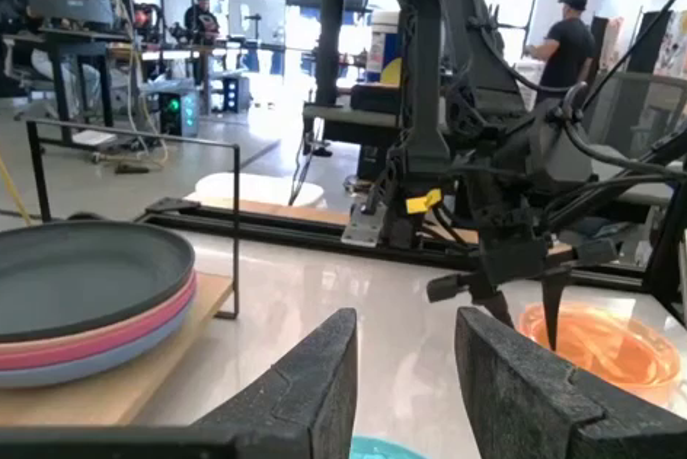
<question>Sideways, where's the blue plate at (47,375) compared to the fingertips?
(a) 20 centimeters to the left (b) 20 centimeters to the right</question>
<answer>a</answer>
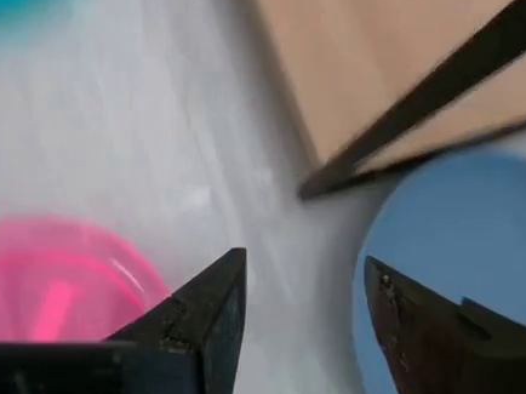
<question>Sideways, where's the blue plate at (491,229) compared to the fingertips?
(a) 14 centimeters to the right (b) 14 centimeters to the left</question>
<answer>a</answer>
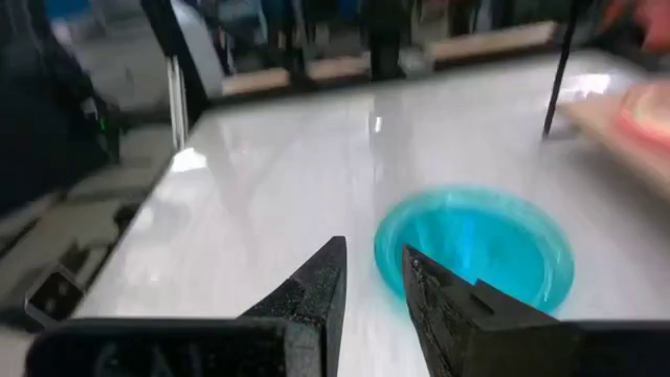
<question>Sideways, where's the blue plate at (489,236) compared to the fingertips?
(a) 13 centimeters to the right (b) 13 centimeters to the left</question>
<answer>a</answer>
